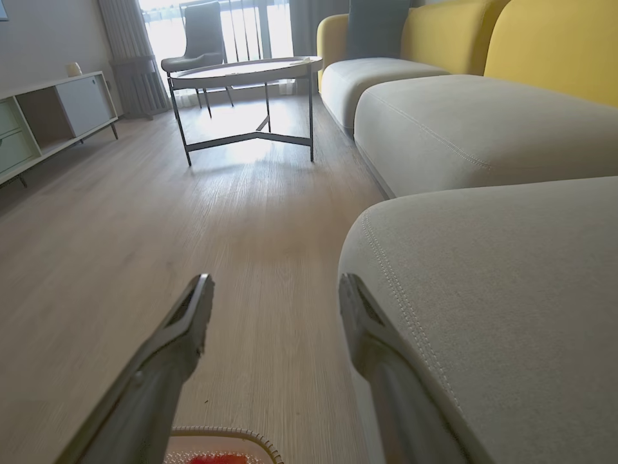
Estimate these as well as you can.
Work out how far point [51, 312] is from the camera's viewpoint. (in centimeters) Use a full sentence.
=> The camera sees point [51, 312] at a depth of 83.4 cm.
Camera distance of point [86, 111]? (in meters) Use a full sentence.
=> The distance between the lens and point [86, 111] is 2.103 m.
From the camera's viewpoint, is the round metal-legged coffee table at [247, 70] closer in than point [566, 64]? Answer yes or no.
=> no
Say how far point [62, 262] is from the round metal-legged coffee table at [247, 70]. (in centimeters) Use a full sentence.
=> The distance from point [62, 262] to the round metal-legged coffee table at [247, 70] is 122.3 cm.
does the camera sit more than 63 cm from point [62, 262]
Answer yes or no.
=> yes
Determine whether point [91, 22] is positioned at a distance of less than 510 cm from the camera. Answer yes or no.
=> yes
